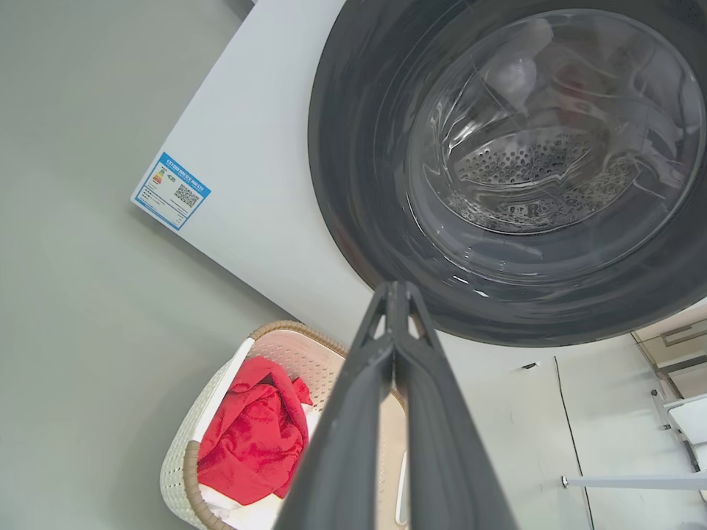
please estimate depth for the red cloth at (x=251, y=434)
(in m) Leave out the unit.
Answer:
0.377
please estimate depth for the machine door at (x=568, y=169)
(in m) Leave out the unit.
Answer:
0.376
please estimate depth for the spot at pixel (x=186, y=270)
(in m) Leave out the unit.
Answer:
0.528
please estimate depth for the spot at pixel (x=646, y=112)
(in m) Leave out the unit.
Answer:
0.297
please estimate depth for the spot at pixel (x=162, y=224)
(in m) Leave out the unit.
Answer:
0.503
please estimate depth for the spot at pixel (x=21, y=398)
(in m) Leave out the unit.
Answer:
0.338
